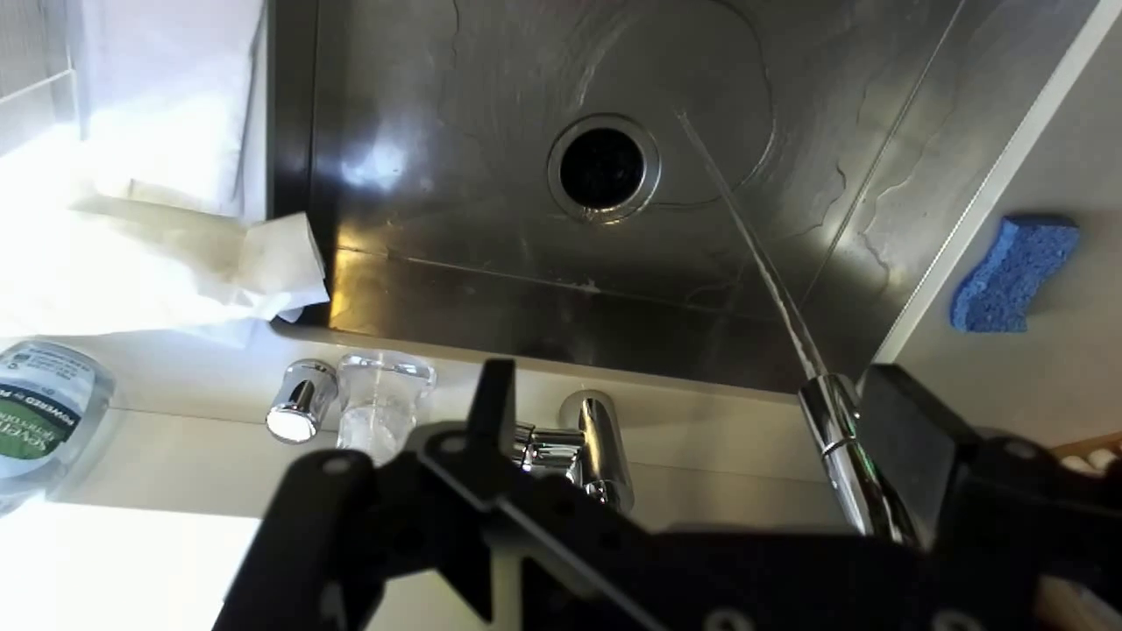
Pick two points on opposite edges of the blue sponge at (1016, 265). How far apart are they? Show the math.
Physical size ≈ 11.2 cm
Endpoints: (976, 332), (1048, 213)
Size in pixels = √((1048 - 976)² + (332 - 213)²) = 139 px
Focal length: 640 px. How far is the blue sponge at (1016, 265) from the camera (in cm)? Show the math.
Depth = focal length · physical size / size in pixels = 640 · 11.2 / 139 = 51.6 cm
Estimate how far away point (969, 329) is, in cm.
57.0
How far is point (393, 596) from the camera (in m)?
0.499
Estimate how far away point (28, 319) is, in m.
0.434
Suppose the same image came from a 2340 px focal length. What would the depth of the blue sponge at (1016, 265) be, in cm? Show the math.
Depth = focal length · physical size / size in pixels = 2340 · 11.2 / 139 = 188.5 cm
